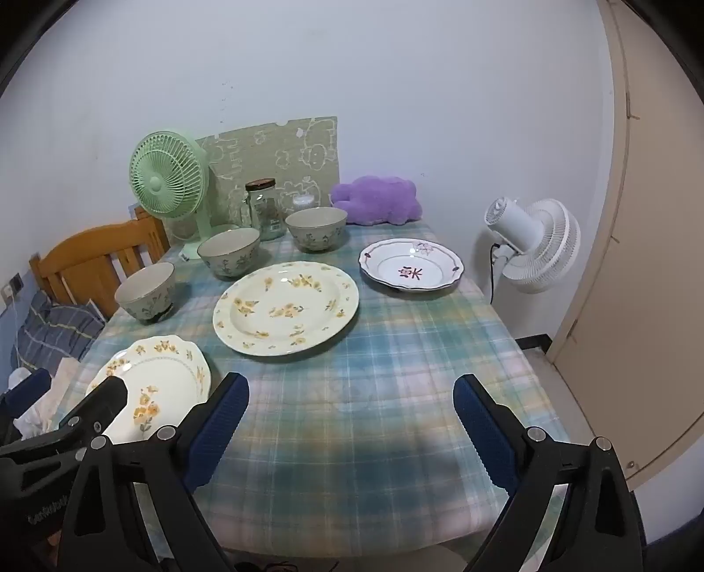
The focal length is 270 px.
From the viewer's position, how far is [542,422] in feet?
0.708

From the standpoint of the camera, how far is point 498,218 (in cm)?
57.6

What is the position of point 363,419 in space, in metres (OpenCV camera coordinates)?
(0.013, 0.116, 0.250)

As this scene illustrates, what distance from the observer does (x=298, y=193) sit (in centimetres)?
67.7

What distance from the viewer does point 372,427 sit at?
242mm

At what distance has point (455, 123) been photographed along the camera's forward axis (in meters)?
0.576

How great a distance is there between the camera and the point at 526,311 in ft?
3.347

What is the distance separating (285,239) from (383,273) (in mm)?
275

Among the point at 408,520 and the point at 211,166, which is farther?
the point at 211,166

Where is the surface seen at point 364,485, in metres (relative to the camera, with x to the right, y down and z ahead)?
(0.013, 0.158, 0.194)

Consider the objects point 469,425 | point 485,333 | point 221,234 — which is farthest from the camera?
point 221,234

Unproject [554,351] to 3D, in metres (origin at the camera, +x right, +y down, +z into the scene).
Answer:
(1.031, 0.254, 1.065)

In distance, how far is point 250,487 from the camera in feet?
0.621

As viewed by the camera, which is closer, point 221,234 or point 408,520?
point 408,520

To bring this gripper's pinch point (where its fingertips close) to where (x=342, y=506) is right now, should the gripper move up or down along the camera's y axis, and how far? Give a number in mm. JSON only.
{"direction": "down", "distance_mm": 134}

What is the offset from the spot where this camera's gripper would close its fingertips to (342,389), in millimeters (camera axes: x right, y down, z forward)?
(-9, 58, 151)

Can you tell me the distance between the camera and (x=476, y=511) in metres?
0.160

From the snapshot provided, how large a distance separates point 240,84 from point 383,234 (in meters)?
0.540

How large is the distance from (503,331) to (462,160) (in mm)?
543

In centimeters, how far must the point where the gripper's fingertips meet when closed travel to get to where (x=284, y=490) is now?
15.3

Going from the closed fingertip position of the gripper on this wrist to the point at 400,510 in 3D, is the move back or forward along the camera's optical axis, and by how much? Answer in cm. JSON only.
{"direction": "forward", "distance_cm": 4.3}

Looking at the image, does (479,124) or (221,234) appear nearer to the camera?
(221,234)

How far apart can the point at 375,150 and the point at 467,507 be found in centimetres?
72.8

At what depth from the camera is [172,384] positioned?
0.273 meters

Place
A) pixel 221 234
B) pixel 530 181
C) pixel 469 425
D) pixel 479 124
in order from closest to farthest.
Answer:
pixel 469 425 < pixel 221 234 < pixel 479 124 < pixel 530 181

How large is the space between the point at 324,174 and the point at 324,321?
47.3cm

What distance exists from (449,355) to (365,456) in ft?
0.523
